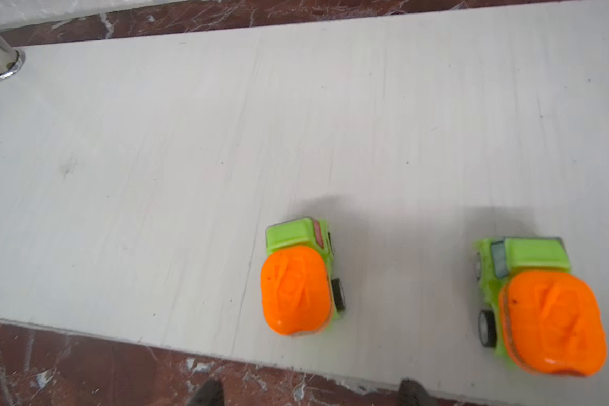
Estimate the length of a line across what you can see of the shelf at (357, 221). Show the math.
Real size ~ 19.6 cm
Opposite edges: (334, 377), (389, 17)
Apparent size = sqrt((389 - 334)**2 + (377 - 17)**2) = 364 px
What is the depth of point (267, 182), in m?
0.192
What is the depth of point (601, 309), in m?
0.136
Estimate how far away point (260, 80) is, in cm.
22.5
